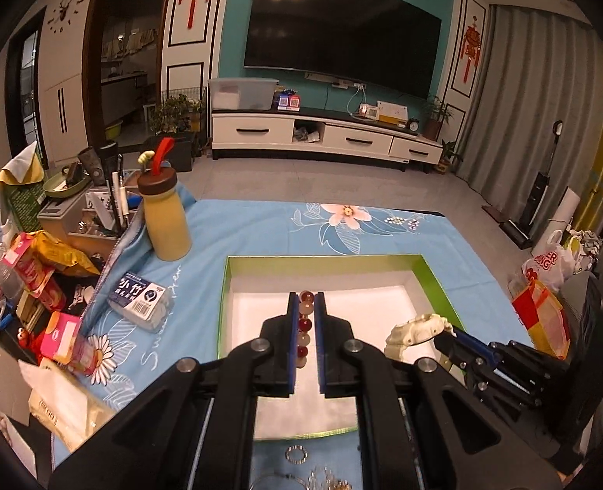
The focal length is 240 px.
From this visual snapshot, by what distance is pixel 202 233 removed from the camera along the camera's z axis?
0.403 metres

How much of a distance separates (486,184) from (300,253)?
251.2 centimetres

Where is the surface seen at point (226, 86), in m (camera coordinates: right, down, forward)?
(-0.523, -1.084, 1.320)

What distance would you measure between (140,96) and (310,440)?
4.005 metres

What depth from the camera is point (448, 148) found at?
6.777 feet

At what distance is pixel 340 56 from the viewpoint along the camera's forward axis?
145.2 cm

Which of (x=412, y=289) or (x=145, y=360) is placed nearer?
(x=145, y=360)

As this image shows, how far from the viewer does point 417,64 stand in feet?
4.887

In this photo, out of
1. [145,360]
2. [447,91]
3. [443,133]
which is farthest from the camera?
[443,133]

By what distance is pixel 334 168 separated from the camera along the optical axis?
1790 mm

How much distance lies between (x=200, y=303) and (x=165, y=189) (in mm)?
163

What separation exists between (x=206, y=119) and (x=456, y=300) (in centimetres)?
189.2

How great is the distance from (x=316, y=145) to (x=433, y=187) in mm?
1130

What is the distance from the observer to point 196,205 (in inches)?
18.05

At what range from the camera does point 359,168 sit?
1.870m

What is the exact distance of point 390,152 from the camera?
1.837 meters

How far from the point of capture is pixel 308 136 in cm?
173.2

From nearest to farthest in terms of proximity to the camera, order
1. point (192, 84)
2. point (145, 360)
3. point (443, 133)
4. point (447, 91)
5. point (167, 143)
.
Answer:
1. point (145, 360)
2. point (167, 143)
3. point (192, 84)
4. point (447, 91)
5. point (443, 133)

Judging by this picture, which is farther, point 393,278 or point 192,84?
point 192,84

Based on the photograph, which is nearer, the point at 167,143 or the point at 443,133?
the point at 167,143

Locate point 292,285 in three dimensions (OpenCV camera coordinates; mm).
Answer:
(-12, 55, 323)

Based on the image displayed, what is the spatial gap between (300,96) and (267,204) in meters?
1.679

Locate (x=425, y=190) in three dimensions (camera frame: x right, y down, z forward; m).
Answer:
(1.050, -0.455, 1.792)
